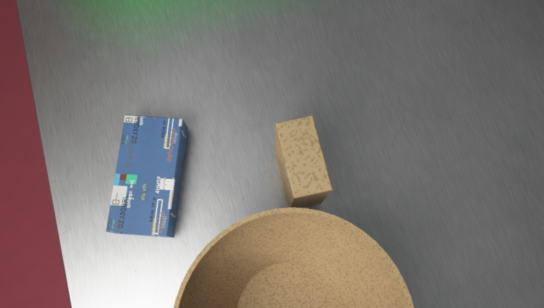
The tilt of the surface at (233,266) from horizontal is 64°.
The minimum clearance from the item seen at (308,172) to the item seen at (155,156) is 8.1 cm.
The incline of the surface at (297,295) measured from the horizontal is 0°.
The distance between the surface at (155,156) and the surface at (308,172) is 13.7 cm.
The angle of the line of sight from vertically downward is 14°.
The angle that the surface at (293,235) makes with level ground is 67°.
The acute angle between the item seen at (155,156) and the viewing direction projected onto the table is 3°.
